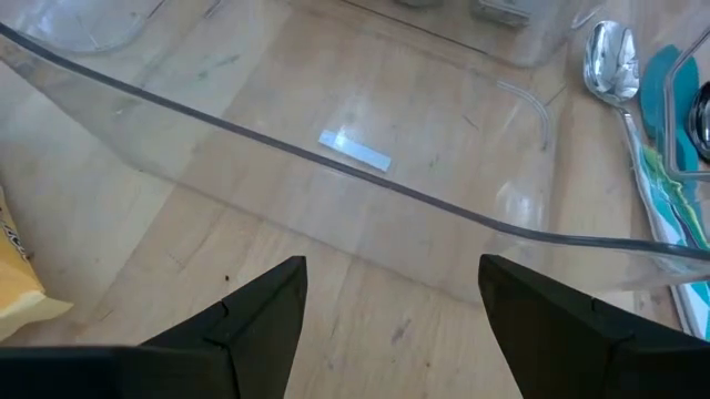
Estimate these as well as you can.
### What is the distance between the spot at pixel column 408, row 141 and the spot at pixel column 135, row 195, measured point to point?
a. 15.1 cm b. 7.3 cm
a

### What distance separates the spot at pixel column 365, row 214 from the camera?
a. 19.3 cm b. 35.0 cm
a

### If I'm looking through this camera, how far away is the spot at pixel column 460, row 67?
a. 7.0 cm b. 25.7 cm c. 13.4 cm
b

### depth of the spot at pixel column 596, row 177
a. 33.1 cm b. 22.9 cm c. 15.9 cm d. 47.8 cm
b

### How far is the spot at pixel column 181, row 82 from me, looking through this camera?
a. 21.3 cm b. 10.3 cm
a

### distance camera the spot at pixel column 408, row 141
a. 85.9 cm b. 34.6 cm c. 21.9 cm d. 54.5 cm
c

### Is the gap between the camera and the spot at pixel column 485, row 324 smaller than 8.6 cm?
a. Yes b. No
b

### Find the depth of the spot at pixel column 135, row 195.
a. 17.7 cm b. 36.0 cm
a

